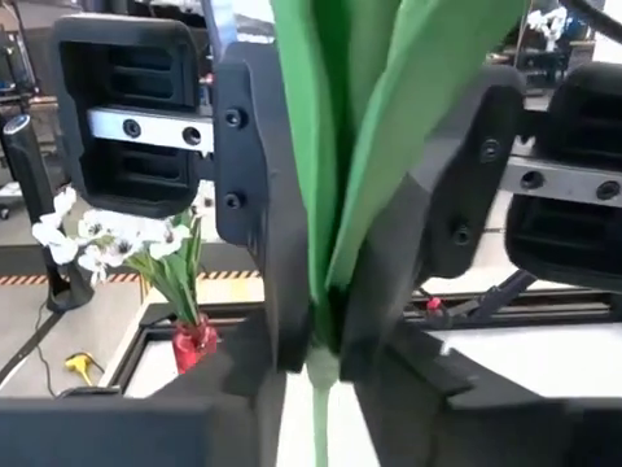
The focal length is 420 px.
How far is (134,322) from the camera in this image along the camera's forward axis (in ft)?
2.191

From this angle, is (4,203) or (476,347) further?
(4,203)

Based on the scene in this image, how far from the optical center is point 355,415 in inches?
19.52

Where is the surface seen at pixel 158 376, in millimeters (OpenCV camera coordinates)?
(-208, 195, 556)

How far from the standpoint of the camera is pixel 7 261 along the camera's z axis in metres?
2.643

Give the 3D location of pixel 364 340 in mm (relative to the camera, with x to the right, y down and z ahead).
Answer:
(10, 20, 80)

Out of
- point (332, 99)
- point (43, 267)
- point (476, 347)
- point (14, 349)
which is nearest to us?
point (332, 99)

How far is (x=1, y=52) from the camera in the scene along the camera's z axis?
314.2cm

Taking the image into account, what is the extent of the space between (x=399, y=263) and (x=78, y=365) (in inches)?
79.26

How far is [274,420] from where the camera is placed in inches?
2.65

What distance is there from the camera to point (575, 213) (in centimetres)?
13.9

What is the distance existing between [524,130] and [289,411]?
0.456 m

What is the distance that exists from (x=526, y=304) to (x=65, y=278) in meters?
2.278

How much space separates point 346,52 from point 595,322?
0.738m

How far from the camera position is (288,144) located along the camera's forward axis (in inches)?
3.50

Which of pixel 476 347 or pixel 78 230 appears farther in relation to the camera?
pixel 476 347

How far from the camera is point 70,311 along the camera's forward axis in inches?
83.87

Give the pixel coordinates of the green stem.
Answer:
(363, 156)
